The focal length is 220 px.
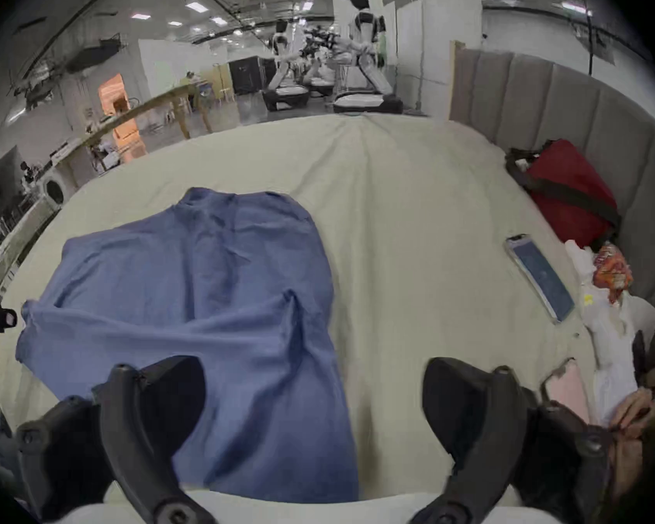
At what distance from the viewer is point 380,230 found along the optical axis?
0.366 m

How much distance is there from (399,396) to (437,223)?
0.302 metres

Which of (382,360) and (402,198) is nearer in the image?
(382,360)

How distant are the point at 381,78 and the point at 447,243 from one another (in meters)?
2.237

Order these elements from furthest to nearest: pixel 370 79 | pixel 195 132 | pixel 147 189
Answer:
pixel 195 132 > pixel 370 79 > pixel 147 189

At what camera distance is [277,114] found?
2.952m

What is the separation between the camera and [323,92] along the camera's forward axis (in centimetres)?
350.9

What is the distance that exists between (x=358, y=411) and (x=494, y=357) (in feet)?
0.612

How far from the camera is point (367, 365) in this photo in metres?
0.227

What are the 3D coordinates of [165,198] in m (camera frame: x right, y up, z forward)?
(-0.458, 0.181, 0.497)

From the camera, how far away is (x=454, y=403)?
0.209ft

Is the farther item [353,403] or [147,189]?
[147,189]

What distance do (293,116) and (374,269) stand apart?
3355 mm

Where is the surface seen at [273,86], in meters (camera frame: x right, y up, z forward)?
(-0.795, 2.733, 2.646)

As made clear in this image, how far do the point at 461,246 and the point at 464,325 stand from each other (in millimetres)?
149

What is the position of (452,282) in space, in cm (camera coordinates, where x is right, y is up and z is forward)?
(18.5, -3.0, 29.2)

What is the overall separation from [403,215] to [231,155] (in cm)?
60.3

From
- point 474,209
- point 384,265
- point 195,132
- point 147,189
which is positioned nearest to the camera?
point 384,265

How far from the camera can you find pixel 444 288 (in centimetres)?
28.6

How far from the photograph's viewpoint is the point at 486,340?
23.0cm

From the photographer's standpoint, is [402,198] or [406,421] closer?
[406,421]

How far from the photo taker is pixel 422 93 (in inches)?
89.33

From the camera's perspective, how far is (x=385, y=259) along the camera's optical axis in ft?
1.062
